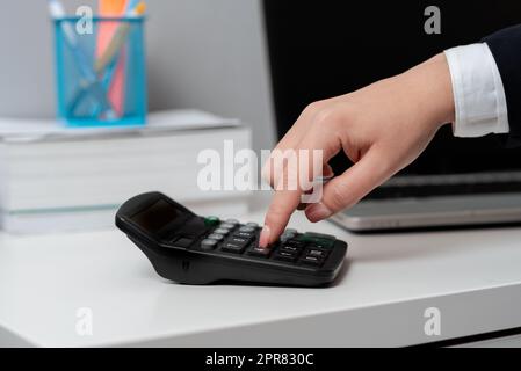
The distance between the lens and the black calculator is eight hundred eighty-four millimetres.
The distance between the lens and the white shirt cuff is nine hundred millimetres.
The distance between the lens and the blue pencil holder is one thousand one hundred thirty-one millimetres.
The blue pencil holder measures eighty-five millimetres across.
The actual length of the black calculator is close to one hundred sixty-nine millimetres.
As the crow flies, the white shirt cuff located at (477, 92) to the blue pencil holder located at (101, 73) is three hundred ninety-two millimetres.
